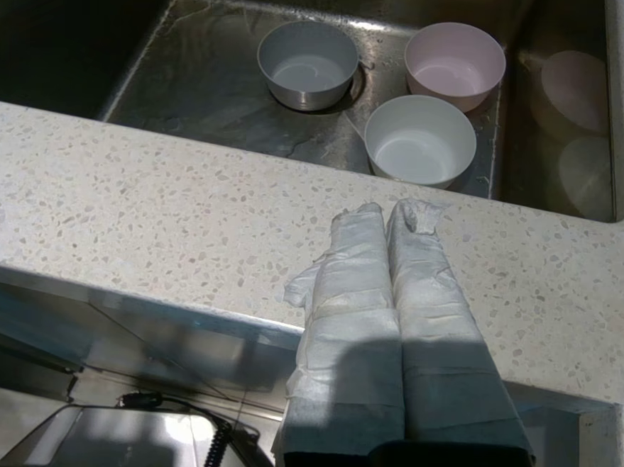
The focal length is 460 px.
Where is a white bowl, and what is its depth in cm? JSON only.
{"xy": [420, 139], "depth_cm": 54.6}
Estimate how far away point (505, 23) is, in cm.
59.0
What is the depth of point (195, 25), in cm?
66.0
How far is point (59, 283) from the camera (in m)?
0.237
